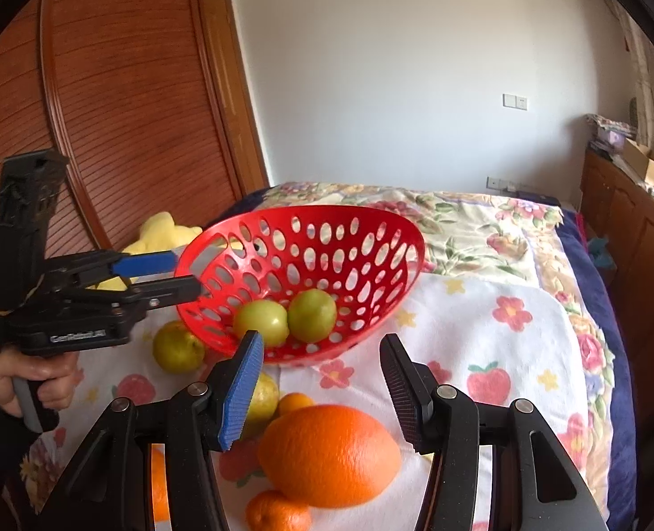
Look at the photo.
Any yellow-green fruit in view?

Yes

What's the z-distance of the white fruit-print cloth at (x=507, y=327) from the camera? If it isn't there, say "NOT_FOUND".

About 10.0 inches

Do you have the red perforated basket in sight?

Yes

What's the as-the-crow-flies distance from the surface at (x=391, y=323) to the surface at (x=520, y=353)?

About 5.9 inches

Work out which of the surface at (x=388, y=321) and the surface at (x=275, y=253) is closer to the camera.

The surface at (x=388, y=321)

wooden wardrobe visible?

Yes

